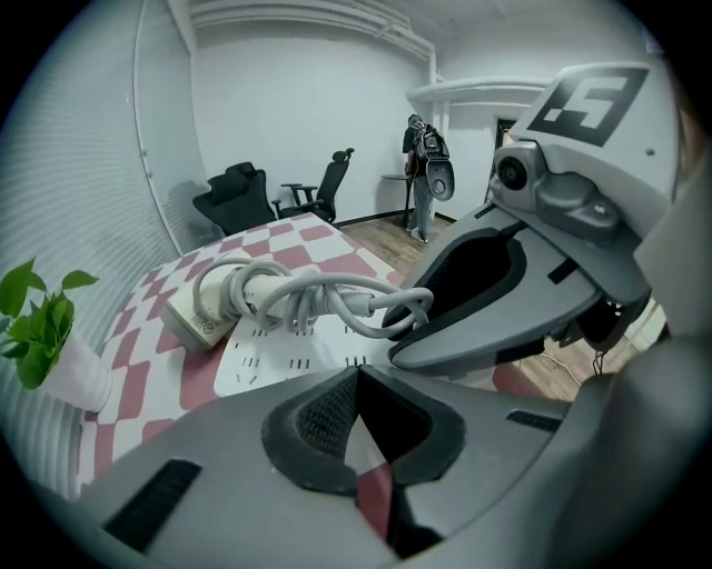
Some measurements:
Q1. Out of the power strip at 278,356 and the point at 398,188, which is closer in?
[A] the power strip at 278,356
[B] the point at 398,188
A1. A

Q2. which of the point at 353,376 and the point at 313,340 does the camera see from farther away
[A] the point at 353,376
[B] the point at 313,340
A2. B

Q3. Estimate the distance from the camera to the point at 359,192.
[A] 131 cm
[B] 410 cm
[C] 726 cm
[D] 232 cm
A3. D

